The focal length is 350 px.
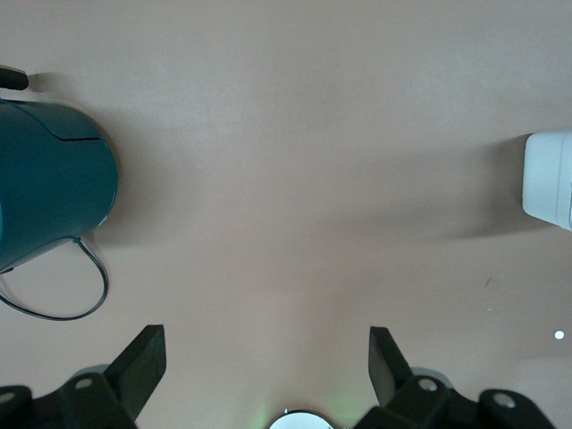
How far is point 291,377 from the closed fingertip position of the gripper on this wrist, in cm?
59.5

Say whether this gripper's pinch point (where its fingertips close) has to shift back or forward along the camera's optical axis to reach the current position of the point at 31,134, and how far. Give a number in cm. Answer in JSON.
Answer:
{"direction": "forward", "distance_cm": 26.3}

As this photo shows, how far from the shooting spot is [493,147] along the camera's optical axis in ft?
1.917

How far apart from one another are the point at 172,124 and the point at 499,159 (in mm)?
561

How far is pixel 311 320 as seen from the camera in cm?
66.7

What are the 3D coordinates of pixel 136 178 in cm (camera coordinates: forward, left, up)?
(60.6, 26.8, 7.0)

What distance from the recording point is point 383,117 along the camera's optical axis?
57.6 cm

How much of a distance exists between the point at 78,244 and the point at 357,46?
0.599 m

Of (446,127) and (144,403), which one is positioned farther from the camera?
(446,127)

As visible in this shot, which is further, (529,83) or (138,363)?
(529,83)

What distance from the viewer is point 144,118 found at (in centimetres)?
58.2

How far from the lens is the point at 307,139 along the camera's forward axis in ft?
1.923

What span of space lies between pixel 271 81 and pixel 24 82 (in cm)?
39.4

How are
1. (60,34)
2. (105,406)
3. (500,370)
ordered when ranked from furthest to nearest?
(500,370), (60,34), (105,406)

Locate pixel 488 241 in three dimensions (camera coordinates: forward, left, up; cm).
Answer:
(62.5, -36.2, -4.2)

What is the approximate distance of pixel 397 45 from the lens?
549 millimetres

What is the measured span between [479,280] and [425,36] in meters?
0.439

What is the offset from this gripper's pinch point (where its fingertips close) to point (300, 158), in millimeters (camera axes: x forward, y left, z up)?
(430, -31, 164)

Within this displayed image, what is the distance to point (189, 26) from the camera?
1.791ft

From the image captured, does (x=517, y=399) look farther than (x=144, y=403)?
No

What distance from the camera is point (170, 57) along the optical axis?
55.8cm

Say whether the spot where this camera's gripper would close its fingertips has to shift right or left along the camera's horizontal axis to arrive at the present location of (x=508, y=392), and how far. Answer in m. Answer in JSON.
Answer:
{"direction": "right", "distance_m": 0.075}

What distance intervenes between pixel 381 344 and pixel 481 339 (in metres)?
0.662

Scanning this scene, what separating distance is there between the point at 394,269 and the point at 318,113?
31.3cm

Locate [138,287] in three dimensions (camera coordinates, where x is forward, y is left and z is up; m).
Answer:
(0.656, 0.287, -0.131)

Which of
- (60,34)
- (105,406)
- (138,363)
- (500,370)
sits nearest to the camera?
(105,406)

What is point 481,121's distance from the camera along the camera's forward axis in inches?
22.63
